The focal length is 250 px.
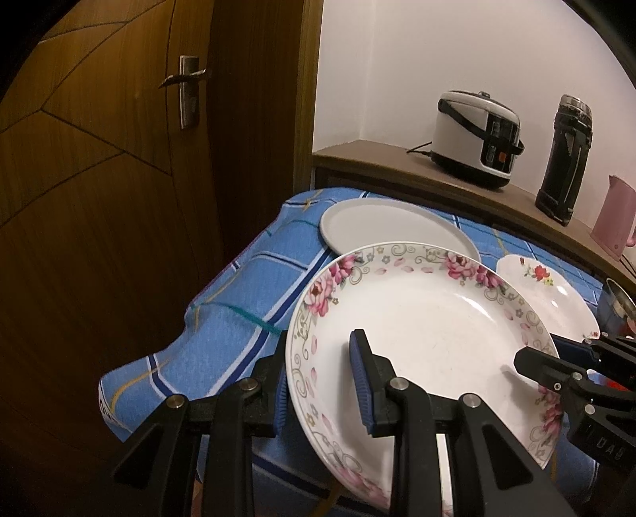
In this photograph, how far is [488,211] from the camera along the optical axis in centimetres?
35.7

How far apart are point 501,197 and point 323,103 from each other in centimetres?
40.9

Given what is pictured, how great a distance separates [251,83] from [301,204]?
246 millimetres

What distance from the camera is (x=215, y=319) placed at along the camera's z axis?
159 millimetres

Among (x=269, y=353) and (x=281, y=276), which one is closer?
(x=269, y=353)

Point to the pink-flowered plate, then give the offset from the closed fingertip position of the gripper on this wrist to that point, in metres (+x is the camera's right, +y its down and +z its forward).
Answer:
(421,338), offset (0.062, 0.005, 0.004)

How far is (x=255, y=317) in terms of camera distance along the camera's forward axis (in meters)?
0.162

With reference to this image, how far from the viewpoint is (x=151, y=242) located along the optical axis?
0.376 metres

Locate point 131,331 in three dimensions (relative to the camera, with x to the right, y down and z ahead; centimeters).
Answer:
(-37.8, 11.8, 37.2)

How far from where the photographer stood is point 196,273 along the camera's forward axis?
515 millimetres

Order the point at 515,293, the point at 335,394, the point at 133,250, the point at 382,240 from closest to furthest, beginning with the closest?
the point at 335,394, the point at 515,293, the point at 382,240, the point at 133,250

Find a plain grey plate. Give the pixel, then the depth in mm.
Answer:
(382,223), 300 mm

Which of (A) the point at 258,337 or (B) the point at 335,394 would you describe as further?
(A) the point at 258,337

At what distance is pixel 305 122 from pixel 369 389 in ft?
1.346

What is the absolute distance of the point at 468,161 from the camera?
38.0 cm

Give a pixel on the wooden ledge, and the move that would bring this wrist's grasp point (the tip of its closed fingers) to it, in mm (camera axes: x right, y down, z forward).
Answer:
(358,155), offset (80, -276, 326)

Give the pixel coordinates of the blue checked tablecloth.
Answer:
(239, 294)

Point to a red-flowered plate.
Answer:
[549,294]

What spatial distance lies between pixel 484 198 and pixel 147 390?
1.686 ft

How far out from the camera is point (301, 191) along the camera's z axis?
0.440 metres

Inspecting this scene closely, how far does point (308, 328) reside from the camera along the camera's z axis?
0.115m

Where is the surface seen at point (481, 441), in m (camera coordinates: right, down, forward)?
(0.046, 0.048, 0.045)
